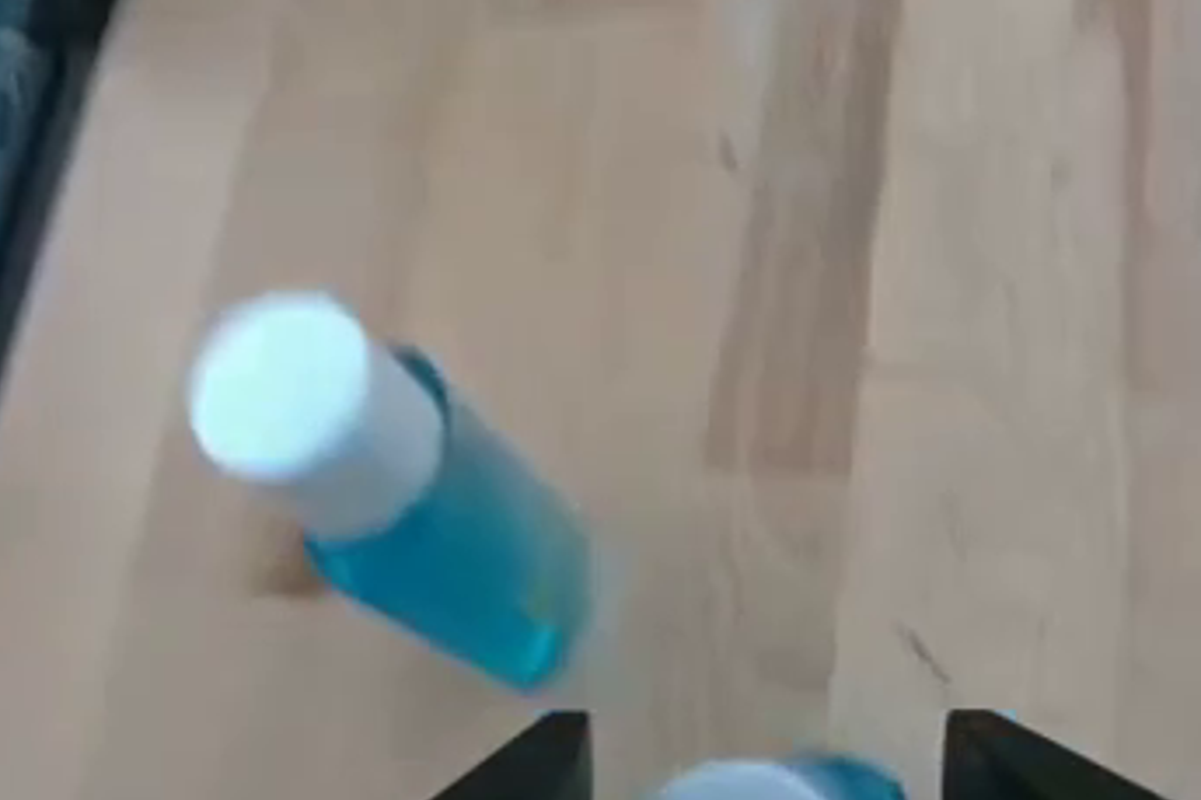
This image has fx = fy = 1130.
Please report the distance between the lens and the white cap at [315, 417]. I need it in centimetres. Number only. 12
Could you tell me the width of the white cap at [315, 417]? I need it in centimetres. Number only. 2
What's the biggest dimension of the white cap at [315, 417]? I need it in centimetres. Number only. 3
